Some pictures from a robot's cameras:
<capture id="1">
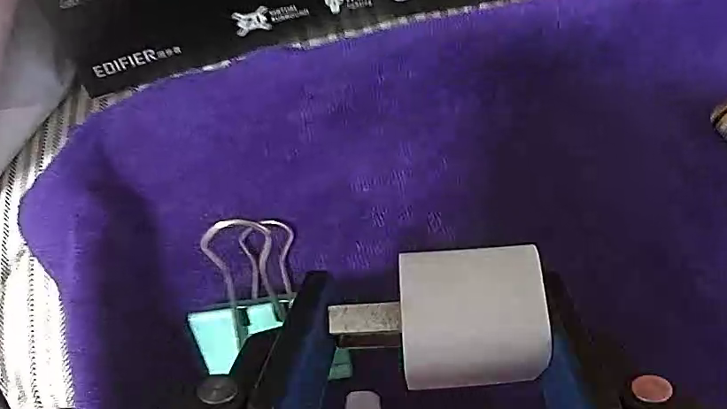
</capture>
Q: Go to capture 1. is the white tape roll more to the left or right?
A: right
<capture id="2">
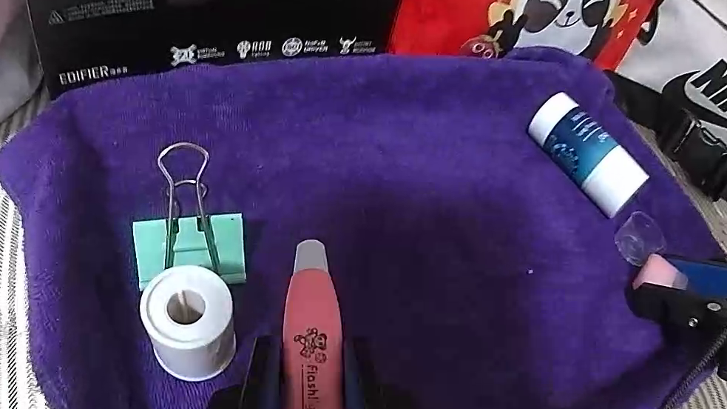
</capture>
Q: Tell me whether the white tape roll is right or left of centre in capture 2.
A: left
